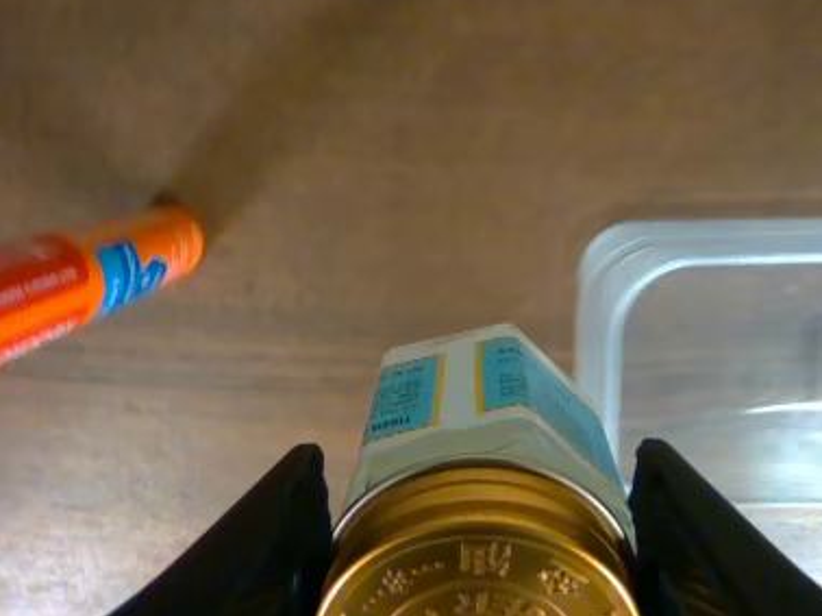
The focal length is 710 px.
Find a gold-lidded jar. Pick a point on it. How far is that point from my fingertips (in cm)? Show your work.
Where the fingertips would meet: at (480, 480), depth ≈ 9.5 cm
Gold-lidded jar: at (477, 540), depth ≈ 7.0 cm
Forward = object depth - fingertip depth = 7.0 - 9.5 = -2.5 cm
Right of the fingertips ≈ 0.0 cm
Down from the fingertips ≈ -0.3 cm
Total distance = √(forward² + right² + down²) = √((-2.5)² + 0.0² + (-0.3)²) = 2.5 cm
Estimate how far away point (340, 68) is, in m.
0.26
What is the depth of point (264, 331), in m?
0.27
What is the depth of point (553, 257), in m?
0.26
